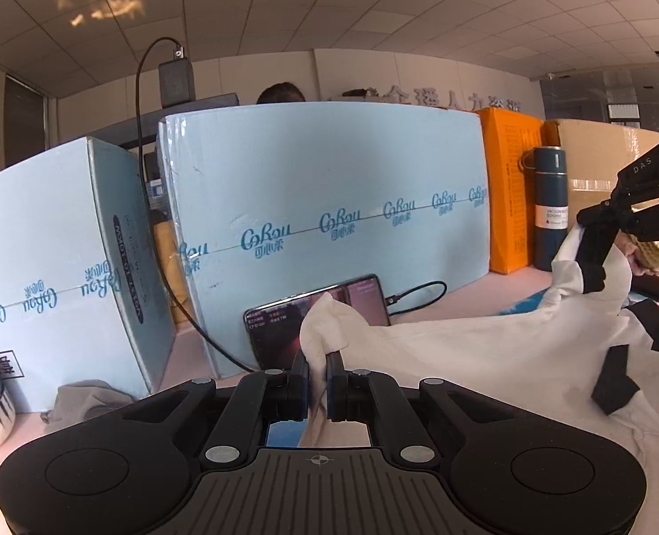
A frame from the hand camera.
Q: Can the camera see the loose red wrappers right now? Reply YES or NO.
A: NO.
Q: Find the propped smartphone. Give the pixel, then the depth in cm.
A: (275, 326), 32.6 centimeters
